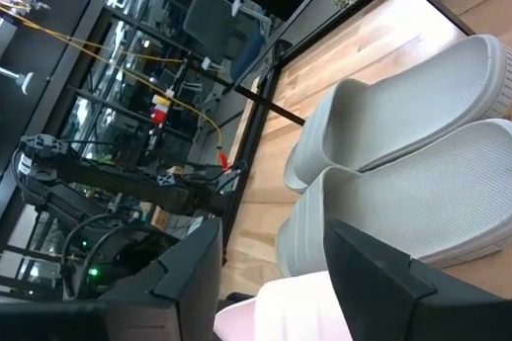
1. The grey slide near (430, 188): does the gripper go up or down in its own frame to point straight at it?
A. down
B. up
A.
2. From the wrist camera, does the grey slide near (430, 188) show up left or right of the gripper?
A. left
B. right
B.
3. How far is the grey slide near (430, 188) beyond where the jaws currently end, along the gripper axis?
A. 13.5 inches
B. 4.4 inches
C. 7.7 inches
B.
